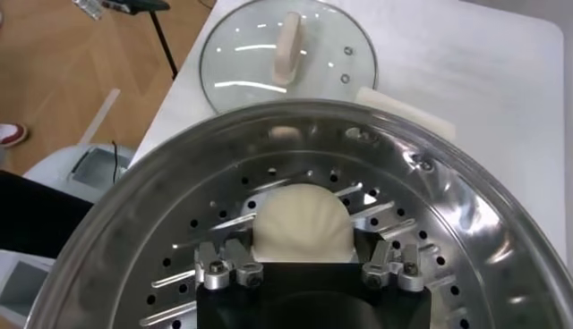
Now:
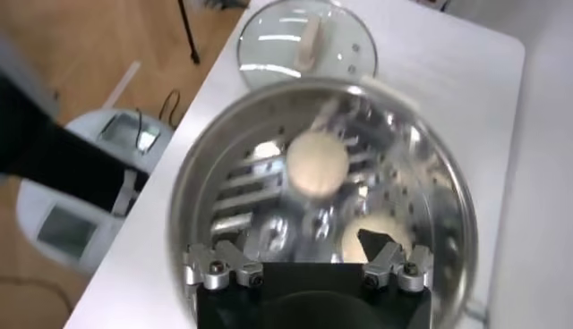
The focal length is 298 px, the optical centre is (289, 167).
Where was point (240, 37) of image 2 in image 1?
[202, 52]
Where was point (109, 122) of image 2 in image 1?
[81, 159]
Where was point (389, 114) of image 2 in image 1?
[410, 149]
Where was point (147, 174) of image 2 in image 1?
hidden
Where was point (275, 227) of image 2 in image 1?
out of view
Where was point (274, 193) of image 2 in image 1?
hidden
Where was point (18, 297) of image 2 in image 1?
out of view
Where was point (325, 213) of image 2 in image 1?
hidden
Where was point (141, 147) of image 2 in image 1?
hidden
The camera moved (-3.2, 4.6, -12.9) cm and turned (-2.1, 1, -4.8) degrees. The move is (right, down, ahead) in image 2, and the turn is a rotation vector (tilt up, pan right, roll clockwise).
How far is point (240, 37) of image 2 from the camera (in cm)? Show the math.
In image 1: (202, 52)
Lens distortion: small
Corrected for the turn = (202, 52) rotated by (2.1, -1, 4.8) degrees = (206, 31)
Disparity in x = 206 − 240 = -34 px
Pixels from centre = 206 − 289 = -83 px
Depth = (focal length × move right − pixels from centre × move ahead) / disparity = (298 × (-3.2) − (-83) × (-12.9)) / (-34) = (-953.6 − 1070.7) / (-34) = -2024.3 / (-34) = 59.5 cm
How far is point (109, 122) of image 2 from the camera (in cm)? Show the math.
In image 1: (81, 159)
Lens distortion: small
Corrected for the turn = (81, 159) rotated by (2.1, -1, 4.8) degrees = (74, 130)
Disparity in x = 74 − 109 = -35 px
Pixels from centre = 74 − 289 = -215 px
Depth = (focal length × move right − pixels from centre × move ahead) / disparity = (298 × (-3.2) − (-215) × (-12.9)) / (-35) = (-953.6 − 2773.5) / (-35) = -3727.1 / (-35) = 106.5 cm
